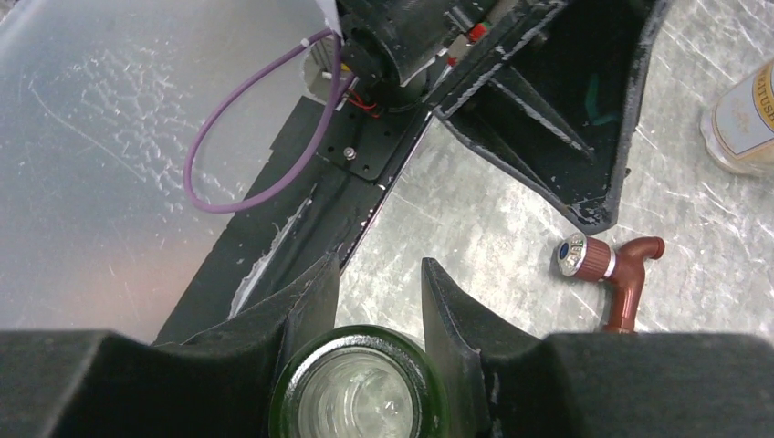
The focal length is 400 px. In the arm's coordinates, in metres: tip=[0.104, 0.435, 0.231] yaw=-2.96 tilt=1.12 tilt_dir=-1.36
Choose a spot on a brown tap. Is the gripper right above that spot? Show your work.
Brown tap: pixel (590, 262)
Going straight down, the gripper lands at: (404, 297)
Offset right in the image ≈ 0.153 m
Offset up in the image ≈ 0.026 m
Image right, in the arm's axes = (cos(yaw), sin(yaw)) = (cos(-2.96), sin(-2.96)) = (-0.984, -0.181)
Image up, in the arm's axes = (-sin(yaw), cos(yaw)) = (0.181, -0.984)
Move = offset right × image right + offset up × image up = 0.153 × (-0.984, -0.181) + 0.026 × (0.181, -0.984) = (-0.146, -0.053) m
Target = tip + move = (0.104, 0.435) + (-0.146, -0.053) = (-0.042, 0.382) m
Length of the move = √((-0.146)² + (-0.053)²) = 0.155 m
Lined up (within 0.02 m)? 0.155 ≥ 0.02, so no
